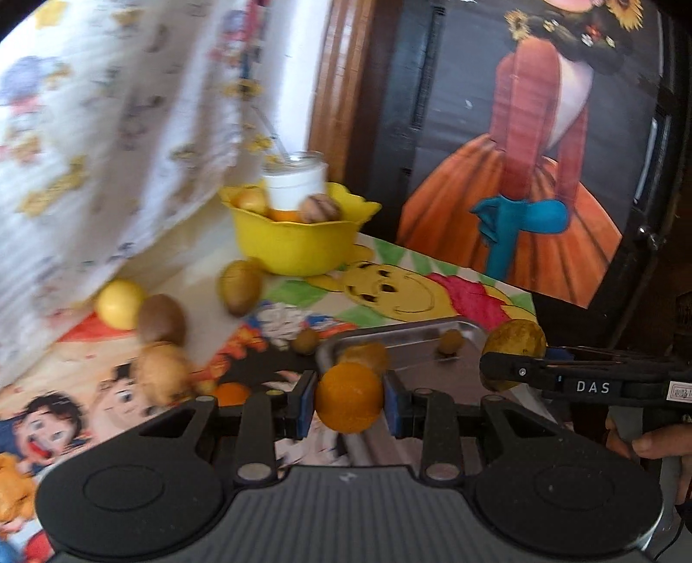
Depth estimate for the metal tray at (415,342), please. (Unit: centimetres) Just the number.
34.9
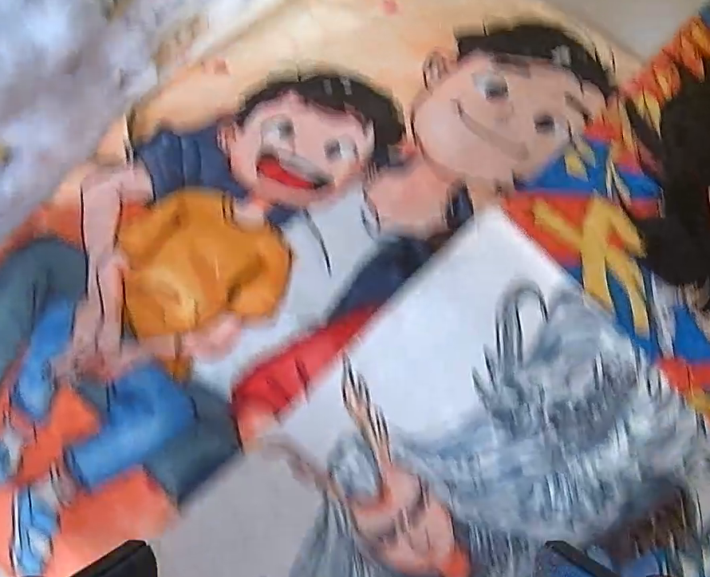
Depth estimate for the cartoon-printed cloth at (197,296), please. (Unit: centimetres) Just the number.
22.7
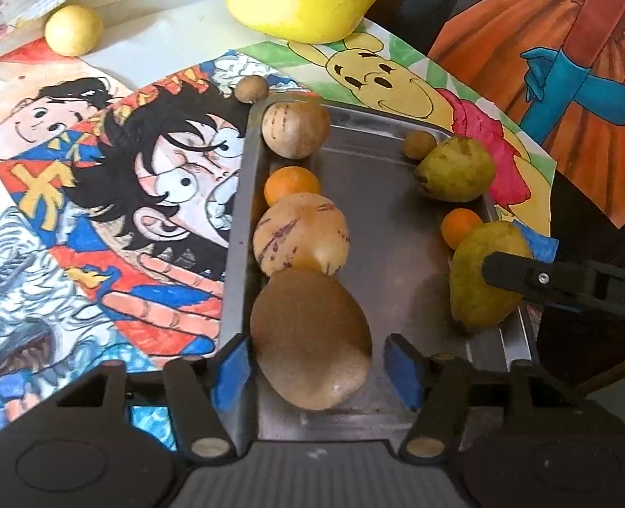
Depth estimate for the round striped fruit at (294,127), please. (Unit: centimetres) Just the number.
23.3
